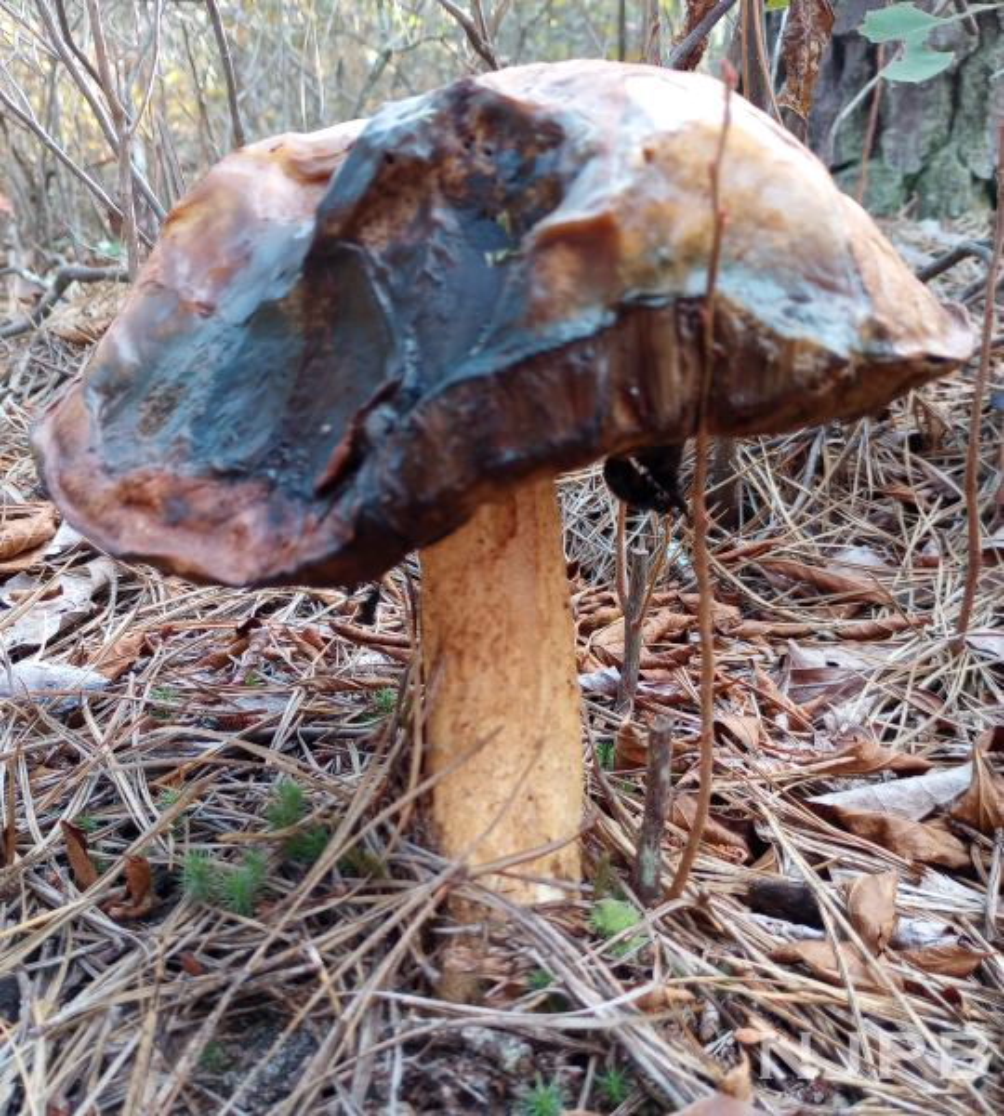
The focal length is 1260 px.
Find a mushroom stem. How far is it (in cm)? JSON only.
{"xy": [506, 692], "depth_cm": 21.8}
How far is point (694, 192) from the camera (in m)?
0.17
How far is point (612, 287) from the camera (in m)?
0.17
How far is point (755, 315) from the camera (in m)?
0.17
